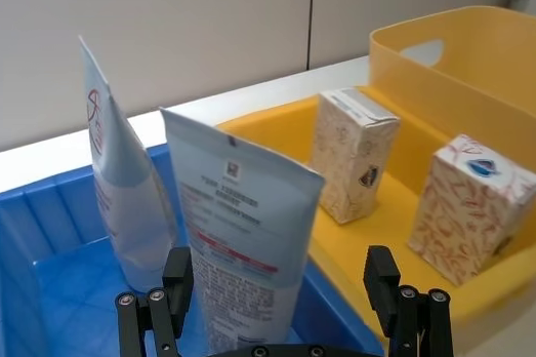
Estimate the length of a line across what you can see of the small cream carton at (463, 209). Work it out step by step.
True span ≈ 6.5 cm
Endpoints: (424, 186), (511, 238)
Span in pixels = √((511 − 424)² + (238 − 186)²) = 101 px
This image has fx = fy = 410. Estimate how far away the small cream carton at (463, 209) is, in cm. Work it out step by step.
Depth = focal length × true span ÷ span in pixels = 410 × 6.5 ÷ 101 = 26.4 cm
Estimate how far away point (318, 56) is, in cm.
61.1
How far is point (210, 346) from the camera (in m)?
0.239
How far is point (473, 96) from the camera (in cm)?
30.8
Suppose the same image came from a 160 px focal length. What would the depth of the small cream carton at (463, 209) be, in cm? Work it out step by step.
Depth = focal length × true span ÷ span in pixels = 160 × 6.5 ÷ 101 = 10.3 cm
